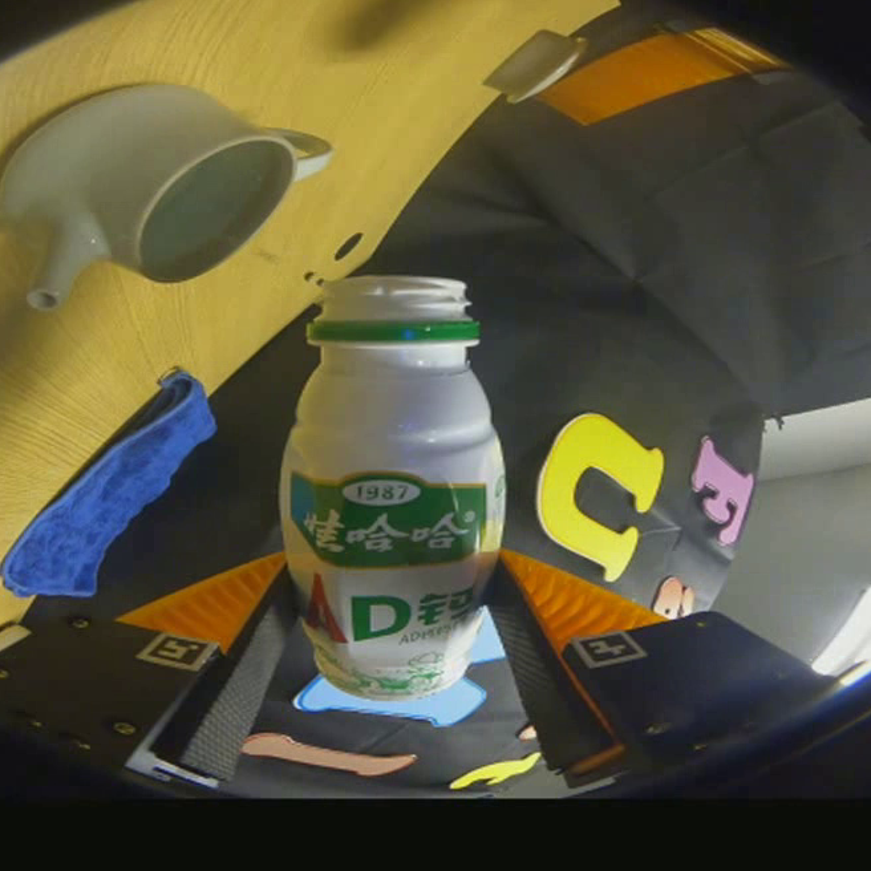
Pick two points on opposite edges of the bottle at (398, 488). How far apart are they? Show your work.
Real size ≈ 5.6 cm
Edges: (280, 488), (505, 488)
Apparent size = 505 − 280 = 225 px
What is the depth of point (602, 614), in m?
0.092
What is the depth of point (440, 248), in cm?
68.4
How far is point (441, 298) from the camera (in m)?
0.096
